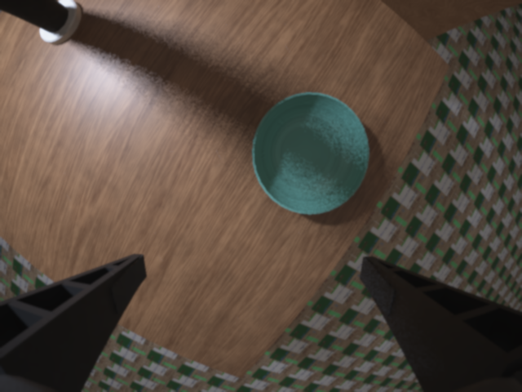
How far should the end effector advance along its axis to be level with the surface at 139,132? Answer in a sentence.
The approach depth from the fingertips to the surface at 139,132 is about 299 mm.

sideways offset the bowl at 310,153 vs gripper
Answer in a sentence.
The side offset from the fingertips to the bowl at 310,153 works out to 90 mm to the right.

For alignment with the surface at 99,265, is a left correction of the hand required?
yes

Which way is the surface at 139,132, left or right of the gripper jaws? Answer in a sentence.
With the gripper as reference, the surface at 139,132 sits to the left.

